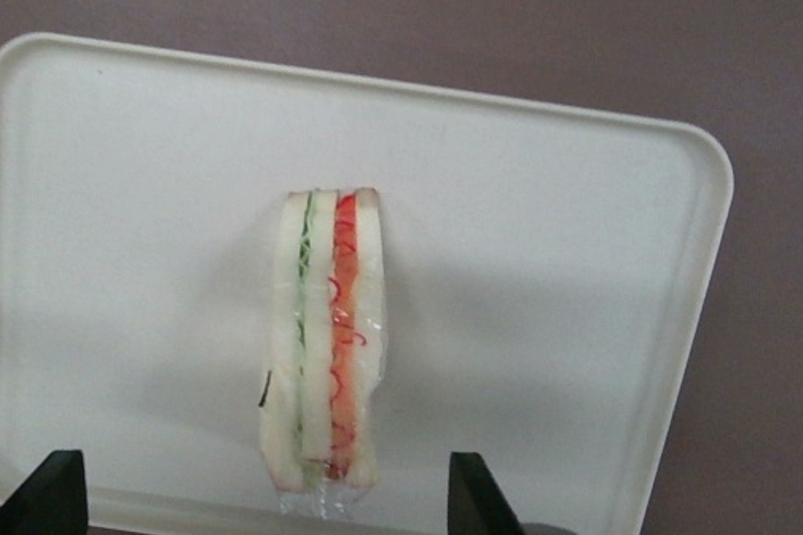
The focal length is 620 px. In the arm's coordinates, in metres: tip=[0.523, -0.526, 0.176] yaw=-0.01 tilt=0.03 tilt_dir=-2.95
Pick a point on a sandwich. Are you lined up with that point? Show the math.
Sandwich: pixel (322, 349)
Where the gripper would land: (299, 328)
Offset right in the image ≈ 0.010 m
Offset up in the image ≈ -0.009 m
Image right, in the arm's axes = (cos(yaw), sin(yaw)) = (cos(-0.01), sin(-0.01)) = (1.000, -0.010)
Image up, in the arm's axes = (-sin(yaw), cos(yaw)) = (0.010, 1.000)
Move = offset right × image right + offset up × image up = 0.010 × (1.000, -0.010) + (-0.009) × (0.010, 1.000) = (0.010, -0.009) m
Target = tip + move = (0.523, -0.526) + (0.010, -0.009) = (0.533, -0.535) m
Distance to move = √(0.010² + (-0.009)²) = 0.013 m
Lined up (within 0.02 m)? 0.013 < 0.02, so yes
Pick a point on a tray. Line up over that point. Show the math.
Tray: pixel (121, 271)
Where the gripper would land: (299, 328)
Offset right in the image ≈ -0.098 m
Offset up in the image ≈ 0.019 m
Image right, in the arm's axes = (cos(yaw), sin(yaw)) = (cos(-0.01), sin(-0.01)) = (1.000, -0.010)
Image up, in the arm's axes = (-sin(yaw), cos(yaw)) = (0.010, 1.000)
Move = offset right × image right + offset up × image up = -0.098 × (1.000, -0.010) + 0.019 × (0.010, 1.000) = (-0.098, 0.020) m
Target = tip + move = (0.523, -0.526) + (-0.098, 0.020) = (0.425, -0.506) m
Distance to move = √((-0.098)² + 0.020²) = 0.100 m
Lined up before moving (within 0.02 m)? 0.100 ≥ 0.02, so no
